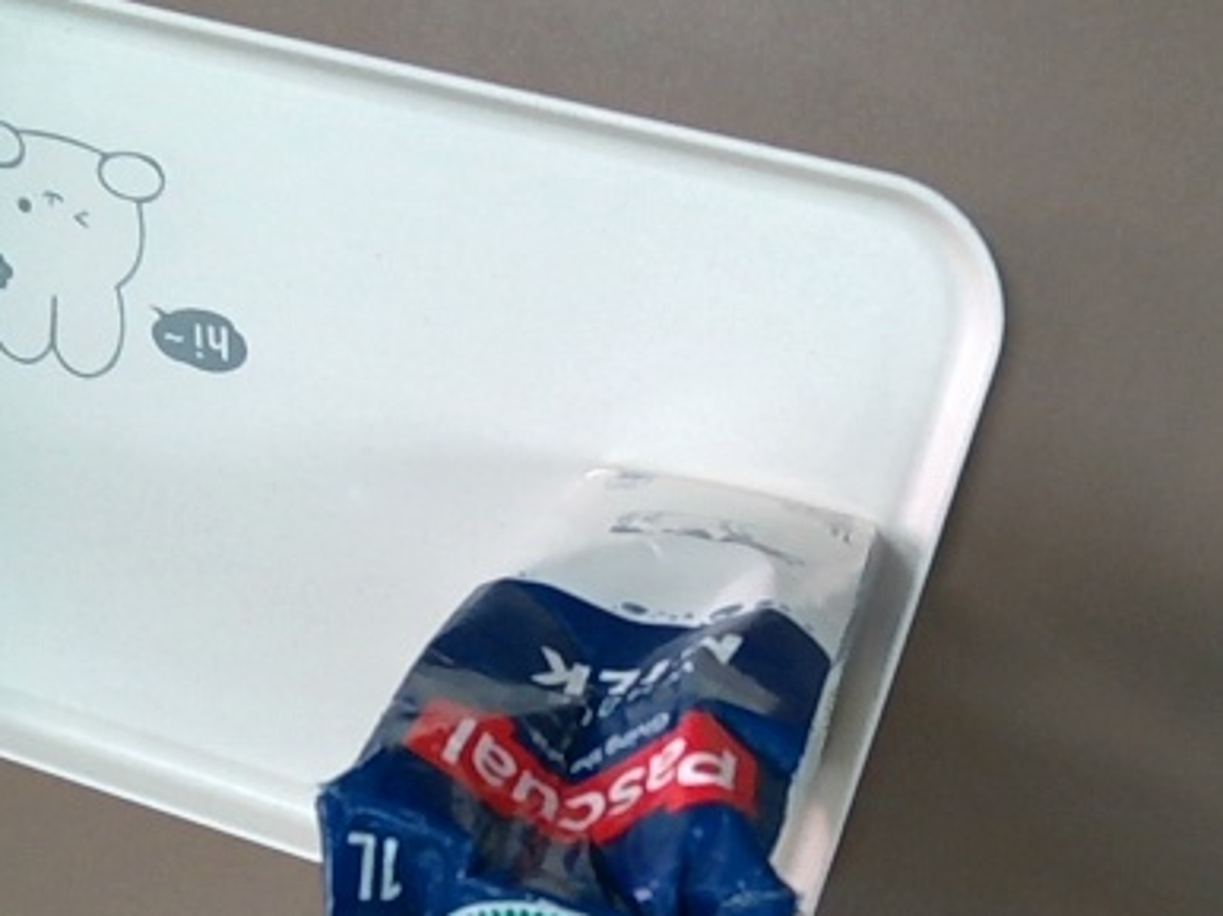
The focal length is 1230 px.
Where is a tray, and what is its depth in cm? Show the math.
Pixel: (245, 334)
Edges: (271, 844), (444, 77)
Apparent size = sqrt((444 - 271)^2 + (844 - 77)^2) = 786 px
Actual size: about 22.4 cm
Depth = focal length * actual size / apparent size = 1230 * 22.4 / 786 = 35.1 cm
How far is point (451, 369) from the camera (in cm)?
32.1
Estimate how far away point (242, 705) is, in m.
0.370
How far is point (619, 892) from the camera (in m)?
0.150
